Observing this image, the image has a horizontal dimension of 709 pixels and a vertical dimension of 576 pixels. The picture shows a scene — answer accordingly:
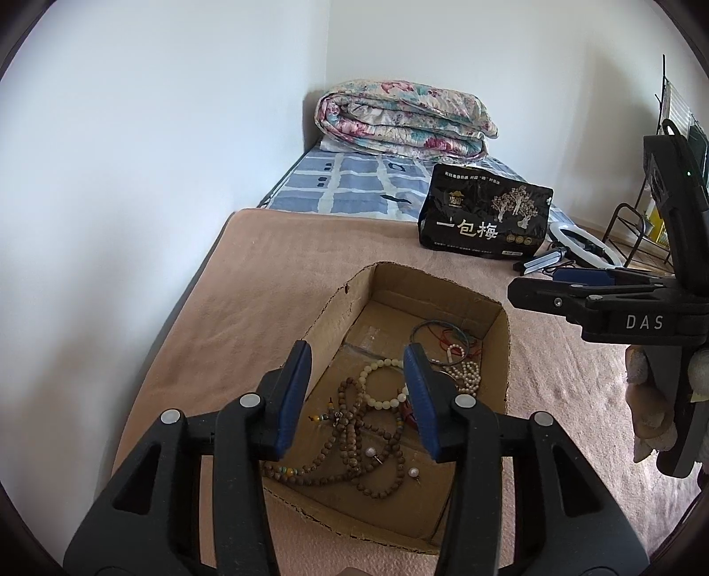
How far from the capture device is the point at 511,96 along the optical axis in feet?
3.75

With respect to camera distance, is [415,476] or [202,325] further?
[202,325]

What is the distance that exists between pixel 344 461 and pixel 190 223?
360mm

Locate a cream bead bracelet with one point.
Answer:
(383,363)

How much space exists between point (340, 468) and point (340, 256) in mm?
307

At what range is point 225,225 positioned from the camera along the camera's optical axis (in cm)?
45.2

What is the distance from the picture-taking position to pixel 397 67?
1.12 metres

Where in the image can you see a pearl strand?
(471, 377)

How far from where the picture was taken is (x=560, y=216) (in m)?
0.77

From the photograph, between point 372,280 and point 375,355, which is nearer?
point 375,355

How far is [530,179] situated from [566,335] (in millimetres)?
1608

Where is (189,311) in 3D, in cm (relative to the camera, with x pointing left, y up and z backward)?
(21.3, -4.1, -30.4)

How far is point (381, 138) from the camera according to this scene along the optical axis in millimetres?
957

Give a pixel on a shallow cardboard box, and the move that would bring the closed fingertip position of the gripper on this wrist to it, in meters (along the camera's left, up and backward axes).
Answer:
[336,306], offset (0.018, 0.008, -0.139)

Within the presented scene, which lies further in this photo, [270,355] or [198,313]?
[198,313]

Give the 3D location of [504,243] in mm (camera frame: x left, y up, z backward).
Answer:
(-264, 63, -432)

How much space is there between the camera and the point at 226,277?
0.36 m

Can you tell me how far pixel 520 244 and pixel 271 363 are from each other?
1.455 feet

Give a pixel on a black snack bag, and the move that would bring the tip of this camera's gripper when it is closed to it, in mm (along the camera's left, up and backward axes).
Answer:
(482, 222), offset (-214, 131, -288)

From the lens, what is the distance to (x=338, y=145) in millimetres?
981

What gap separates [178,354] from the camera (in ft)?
0.83

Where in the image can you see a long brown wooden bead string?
(350, 412)
